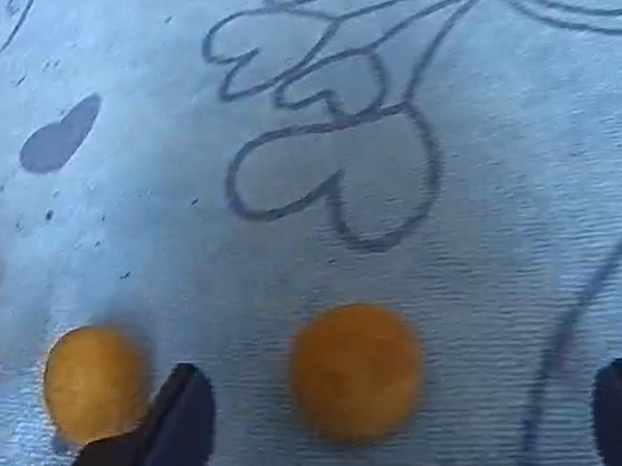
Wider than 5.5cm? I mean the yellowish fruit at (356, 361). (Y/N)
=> N
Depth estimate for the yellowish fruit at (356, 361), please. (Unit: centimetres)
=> 13cm.
